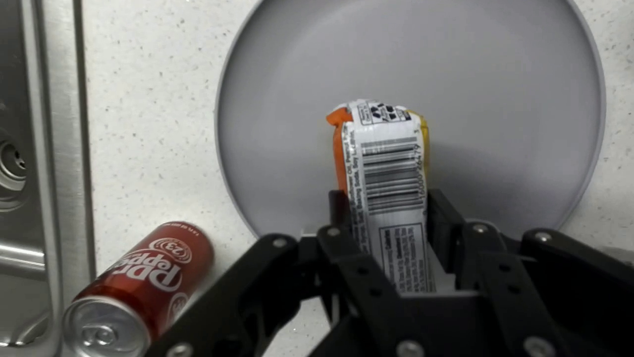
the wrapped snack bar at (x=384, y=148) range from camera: 6.3 in
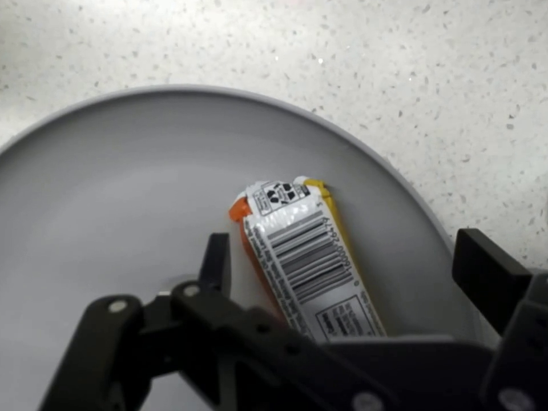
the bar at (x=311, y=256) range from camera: 6.7 in
